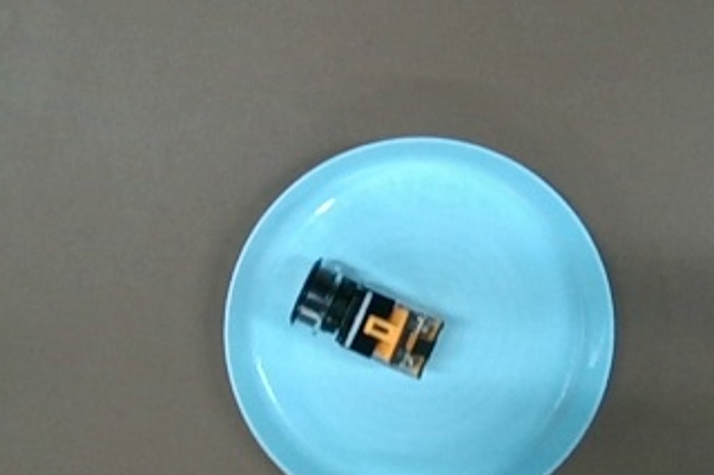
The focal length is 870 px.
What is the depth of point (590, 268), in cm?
41.6
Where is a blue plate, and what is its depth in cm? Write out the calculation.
Location: (438, 221)
Endpoints: (226, 331), (612, 331)
Span in the image = 612 - 226 = 386 px
Actual span ≈ 18.6 cm
Depth = focal length * actual span / span in the image = 870 * 18.6 / 386 = 41.9 cm
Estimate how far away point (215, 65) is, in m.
0.43
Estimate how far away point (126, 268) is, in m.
0.43
